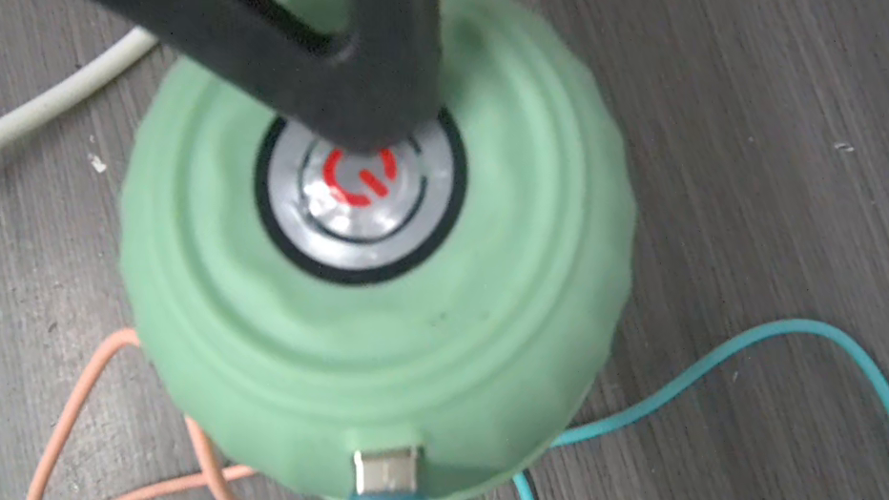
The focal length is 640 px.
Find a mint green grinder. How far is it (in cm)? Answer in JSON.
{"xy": [374, 302], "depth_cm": 8.5}
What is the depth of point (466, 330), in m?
0.084
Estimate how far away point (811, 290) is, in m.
0.192
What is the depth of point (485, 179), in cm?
8.7
